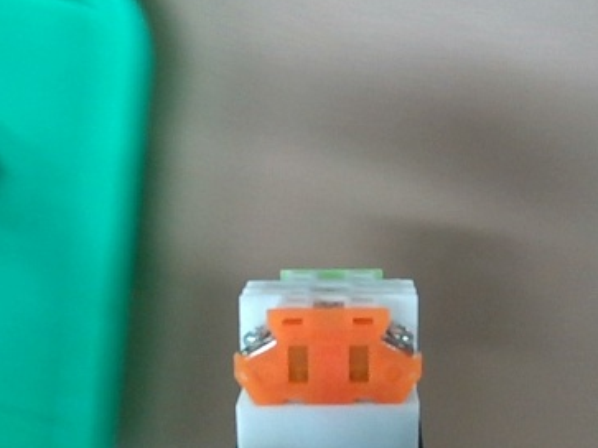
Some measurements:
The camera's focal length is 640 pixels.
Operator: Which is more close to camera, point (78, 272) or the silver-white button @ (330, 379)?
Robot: The silver-white button @ (330, 379)
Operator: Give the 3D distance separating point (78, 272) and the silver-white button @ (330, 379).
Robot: 199 millimeters
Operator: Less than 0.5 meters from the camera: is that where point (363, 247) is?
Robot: Yes
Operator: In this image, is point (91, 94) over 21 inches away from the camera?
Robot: No
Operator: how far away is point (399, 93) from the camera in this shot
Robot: 242 millimeters
